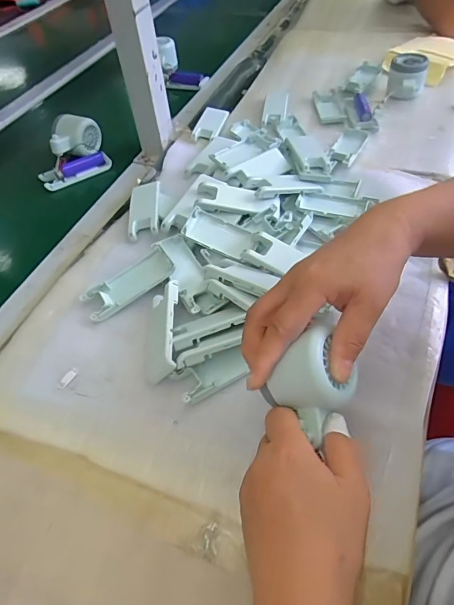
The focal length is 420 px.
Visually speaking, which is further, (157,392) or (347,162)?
(347,162)

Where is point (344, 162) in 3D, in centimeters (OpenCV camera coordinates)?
(15.9, -18.9, 56.2)

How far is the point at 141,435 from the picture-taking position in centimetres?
36.0

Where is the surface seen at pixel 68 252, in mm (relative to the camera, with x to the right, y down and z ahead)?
(-196, -61, 514)

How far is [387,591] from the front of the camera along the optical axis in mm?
285

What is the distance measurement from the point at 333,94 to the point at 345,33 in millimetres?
275

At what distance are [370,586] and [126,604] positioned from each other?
0.17m

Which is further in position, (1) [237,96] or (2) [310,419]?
(1) [237,96]

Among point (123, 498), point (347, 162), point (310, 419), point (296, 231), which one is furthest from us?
point (347, 162)

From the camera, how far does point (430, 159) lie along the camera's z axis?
576mm

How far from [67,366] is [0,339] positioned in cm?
10.4

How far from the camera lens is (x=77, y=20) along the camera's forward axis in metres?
1.40

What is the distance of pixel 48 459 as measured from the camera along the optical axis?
0.35 m

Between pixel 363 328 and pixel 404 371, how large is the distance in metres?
0.14

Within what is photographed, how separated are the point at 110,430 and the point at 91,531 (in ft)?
0.26

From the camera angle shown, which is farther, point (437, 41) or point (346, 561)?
point (437, 41)

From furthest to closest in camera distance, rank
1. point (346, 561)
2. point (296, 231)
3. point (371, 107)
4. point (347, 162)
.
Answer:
point (371, 107)
point (347, 162)
point (296, 231)
point (346, 561)

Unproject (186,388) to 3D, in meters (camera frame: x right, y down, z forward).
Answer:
(-0.037, 0.078, 0.380)

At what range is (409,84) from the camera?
2.152 ft

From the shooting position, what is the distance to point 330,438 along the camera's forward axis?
267 mm

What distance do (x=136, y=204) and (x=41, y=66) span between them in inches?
39.61

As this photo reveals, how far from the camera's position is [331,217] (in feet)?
1.64

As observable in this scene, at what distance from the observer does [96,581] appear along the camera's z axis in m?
0.30
